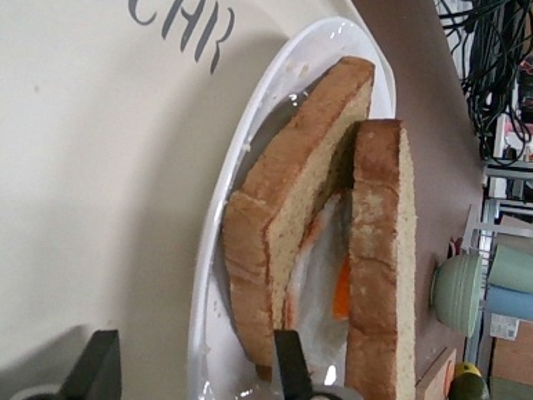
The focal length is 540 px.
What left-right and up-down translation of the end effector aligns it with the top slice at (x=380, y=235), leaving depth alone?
Aiming the tool tip at the top slice at (x=380, y=235) without moving forward requires 6.8cm to the right and 2.8cm up.

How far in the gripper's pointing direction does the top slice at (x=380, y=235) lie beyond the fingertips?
The forward distance from the fingertips along the gripper's axis to the top slice at (x=380, y=235) is 4.4cm.

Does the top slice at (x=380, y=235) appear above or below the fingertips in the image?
The top slice at (x=380, y=235) appears above the fingertips in the image.

